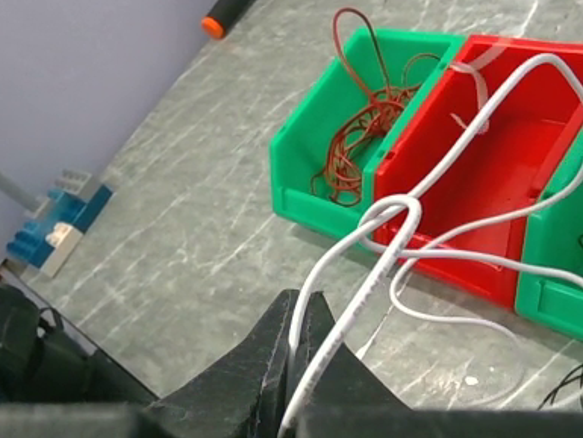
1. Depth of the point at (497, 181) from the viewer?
46.0 cm
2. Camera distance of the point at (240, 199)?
62.3 cm
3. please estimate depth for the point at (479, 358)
39.1 cm
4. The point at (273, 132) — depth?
65.9 cm
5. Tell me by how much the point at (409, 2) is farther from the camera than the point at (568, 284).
30.8 cm
